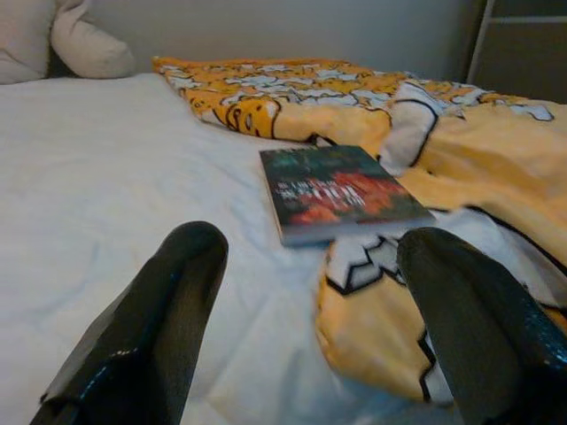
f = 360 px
the book located at x=341, y=189 distance from viewpoint: 0.375 m
the spot at x=209, y=149 distance from viewpoint: 0.518 m
the spot at x=245, y=359 distance from viewpoint: 0.236 m
the spot at x=46, y=312 distance from viewpoint: 0.241 m
the spot at x=402, y=119 distance from viewpoint: 0.449 m
the spot at x=296, y=263 distance from viewpoint: 0.296 m
